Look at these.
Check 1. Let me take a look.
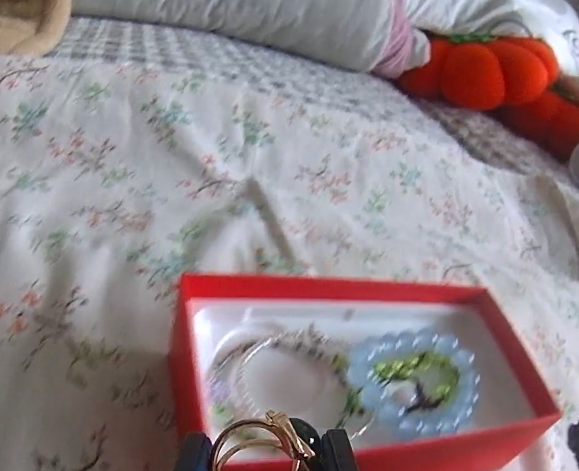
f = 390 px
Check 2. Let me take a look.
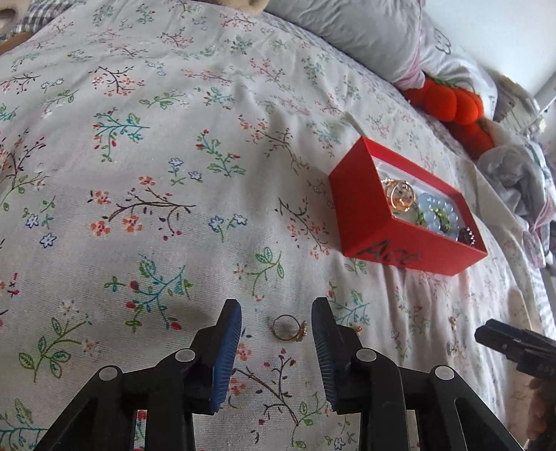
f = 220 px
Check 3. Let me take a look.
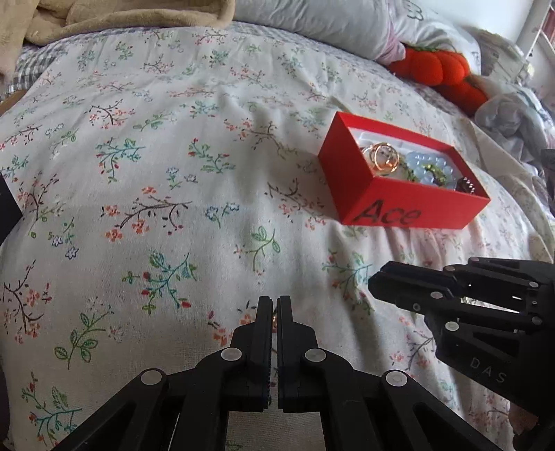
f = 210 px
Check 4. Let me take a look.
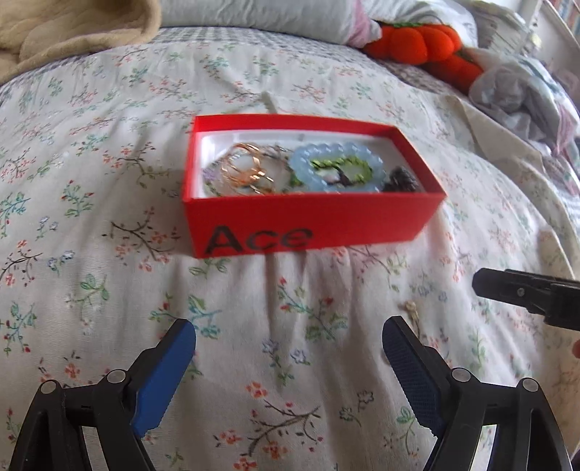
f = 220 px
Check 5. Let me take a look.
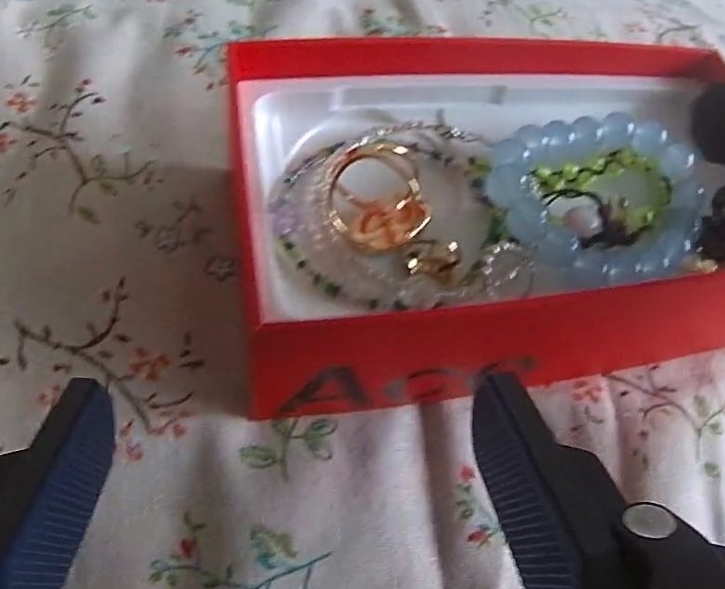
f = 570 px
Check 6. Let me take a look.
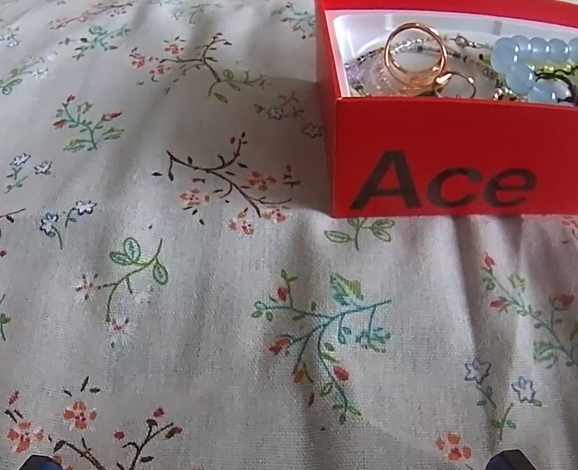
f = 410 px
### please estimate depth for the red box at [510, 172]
0.166 m

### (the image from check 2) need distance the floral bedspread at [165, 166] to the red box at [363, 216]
0.147 m

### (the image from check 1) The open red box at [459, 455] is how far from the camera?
0.178 m

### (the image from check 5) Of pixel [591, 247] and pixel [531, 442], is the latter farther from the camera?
no

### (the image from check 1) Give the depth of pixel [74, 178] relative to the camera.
0.343 m

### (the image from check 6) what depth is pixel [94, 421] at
0.133 m

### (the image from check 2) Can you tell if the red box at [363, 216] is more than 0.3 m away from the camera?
no

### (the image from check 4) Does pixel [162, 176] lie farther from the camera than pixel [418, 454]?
yes

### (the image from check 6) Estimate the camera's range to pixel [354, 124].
0.151 m

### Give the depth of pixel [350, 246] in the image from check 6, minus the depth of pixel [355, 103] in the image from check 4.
-0.223 m

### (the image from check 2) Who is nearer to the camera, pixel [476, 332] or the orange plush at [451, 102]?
pixel [476, 332]

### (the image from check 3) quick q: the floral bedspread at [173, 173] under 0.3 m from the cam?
yes

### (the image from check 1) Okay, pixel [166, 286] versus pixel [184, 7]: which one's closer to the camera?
pixel [166, 286]

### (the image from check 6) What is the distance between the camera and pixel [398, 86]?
0.176 m

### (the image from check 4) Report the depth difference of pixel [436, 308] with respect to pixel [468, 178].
-0.137 m

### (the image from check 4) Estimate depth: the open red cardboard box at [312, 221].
0.165 m

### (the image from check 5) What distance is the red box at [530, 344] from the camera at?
0.170 m

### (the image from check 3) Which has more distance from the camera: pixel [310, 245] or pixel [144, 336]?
pixel [310, 245]

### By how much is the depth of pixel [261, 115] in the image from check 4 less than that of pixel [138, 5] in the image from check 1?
0.428 m

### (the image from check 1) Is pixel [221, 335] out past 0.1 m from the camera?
yes

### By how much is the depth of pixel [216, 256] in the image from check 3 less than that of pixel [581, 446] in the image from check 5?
0.039 m

